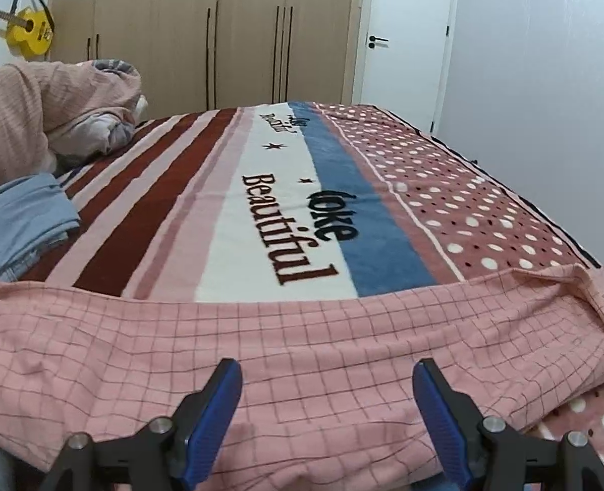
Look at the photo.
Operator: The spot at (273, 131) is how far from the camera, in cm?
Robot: approximately 78 cm
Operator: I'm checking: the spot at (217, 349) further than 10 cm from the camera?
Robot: yep
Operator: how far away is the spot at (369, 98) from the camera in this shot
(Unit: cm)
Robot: approximately 246 cm
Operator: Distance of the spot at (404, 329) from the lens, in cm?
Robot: approximately 22 cm
